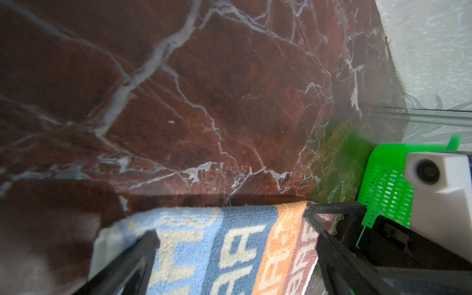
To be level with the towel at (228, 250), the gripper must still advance 2.0 cm.
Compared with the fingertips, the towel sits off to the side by 0.4 cm left.
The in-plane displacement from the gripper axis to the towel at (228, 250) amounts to 0.4 cm left and 3.6 cm down.
